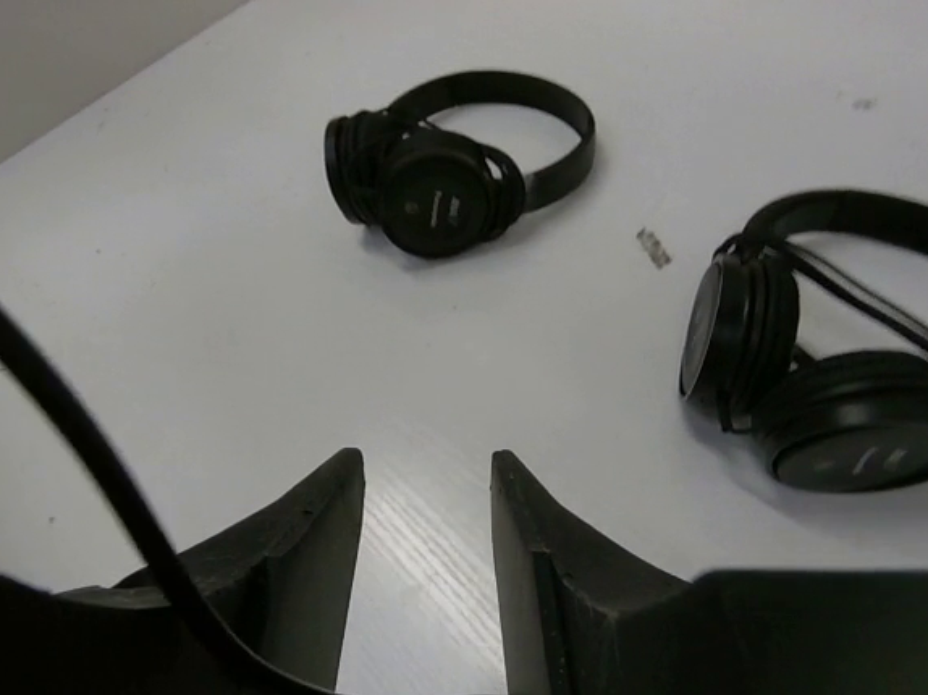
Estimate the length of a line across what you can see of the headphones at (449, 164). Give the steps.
True size ≈ 17.1 cm
Opposite edges: (339, 208), (589, 110)
Size in the image = √((589 − 339)² + (208 − 110)²) = 269 px
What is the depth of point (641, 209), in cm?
37.3
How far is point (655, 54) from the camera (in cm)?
45.4
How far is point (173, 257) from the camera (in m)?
0.447
